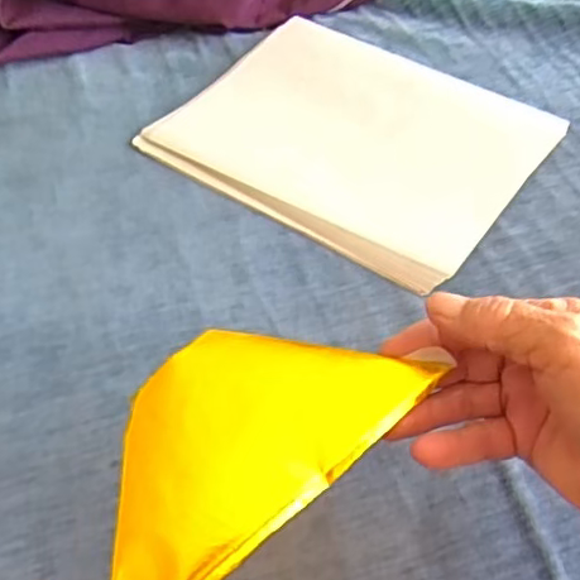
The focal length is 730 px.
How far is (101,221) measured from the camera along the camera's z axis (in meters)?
0.492

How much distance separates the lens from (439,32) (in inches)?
24.52

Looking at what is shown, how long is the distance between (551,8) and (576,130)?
14.2cm

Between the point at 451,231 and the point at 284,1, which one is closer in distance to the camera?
the point at 451,231

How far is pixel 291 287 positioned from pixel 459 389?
15.1 centimetres

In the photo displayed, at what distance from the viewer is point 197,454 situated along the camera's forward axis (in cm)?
29.1

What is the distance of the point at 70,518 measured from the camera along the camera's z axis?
35.4 centimetres

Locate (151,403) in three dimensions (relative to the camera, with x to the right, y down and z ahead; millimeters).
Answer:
(-57, 47, 298)

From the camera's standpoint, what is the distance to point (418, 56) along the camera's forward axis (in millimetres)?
601

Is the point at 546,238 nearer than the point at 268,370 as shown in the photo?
No

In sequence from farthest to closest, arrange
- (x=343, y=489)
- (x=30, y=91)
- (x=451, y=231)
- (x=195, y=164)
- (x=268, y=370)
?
(x=30, y=91) → (x=195, y=164) → (x=451, y=231) → (x=343, y=489) → (x=268, y=370)

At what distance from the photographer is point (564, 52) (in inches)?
23.55

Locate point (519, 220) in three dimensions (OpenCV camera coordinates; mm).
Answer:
(151, -46, 476)

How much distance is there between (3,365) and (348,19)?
417mm

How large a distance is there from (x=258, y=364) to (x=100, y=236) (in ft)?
0.712

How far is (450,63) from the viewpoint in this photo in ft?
1.948

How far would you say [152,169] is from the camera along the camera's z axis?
1.724 feet

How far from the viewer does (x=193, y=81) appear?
0.596m

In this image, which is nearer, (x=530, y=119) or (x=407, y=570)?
(x=407, y=570)

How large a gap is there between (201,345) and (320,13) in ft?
1.421

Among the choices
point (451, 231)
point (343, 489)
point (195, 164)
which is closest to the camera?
point (343, 489)

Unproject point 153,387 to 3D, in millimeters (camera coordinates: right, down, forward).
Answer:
(-56, 40, 301)

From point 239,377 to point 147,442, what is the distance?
45 mm
